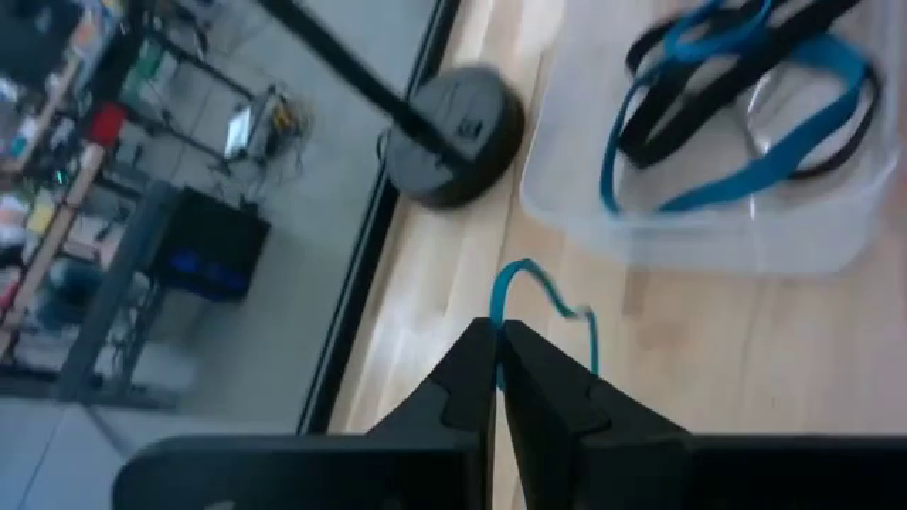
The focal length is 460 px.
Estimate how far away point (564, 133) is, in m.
0.331
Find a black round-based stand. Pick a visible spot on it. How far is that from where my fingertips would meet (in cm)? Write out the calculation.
Where the fingertips would meet: at (500, 339), depth ≈ 11.0 cm
Black round-based stand: at (468, 104), depth ≈ 36.5 cm
Forward = object depth - fingertip depth = 36.5 - 11.0 = 25.5 cm
Right of the fingertips ≈ -0.1 cm
Down from the fingertips ≈ -14.3 cm
Distance = √(forward² + right² + down²) = √(25.5² + (-0.1)² + (-14.3)²) = 29.2 cm
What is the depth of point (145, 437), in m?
2.683
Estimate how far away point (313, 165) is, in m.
2.568
